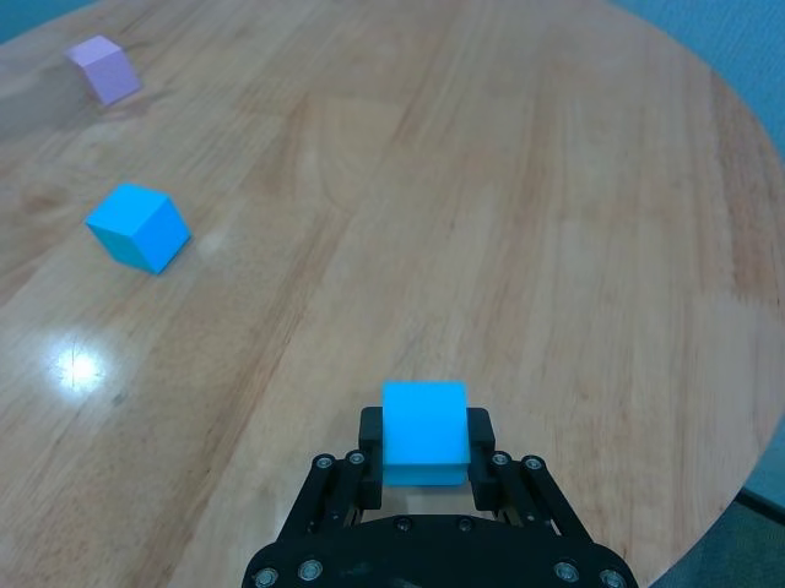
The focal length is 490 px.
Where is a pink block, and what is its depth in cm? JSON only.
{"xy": [102, 60], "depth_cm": 32.9}
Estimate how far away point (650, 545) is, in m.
0.171
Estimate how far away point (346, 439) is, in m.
0.199
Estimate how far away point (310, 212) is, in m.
0.276
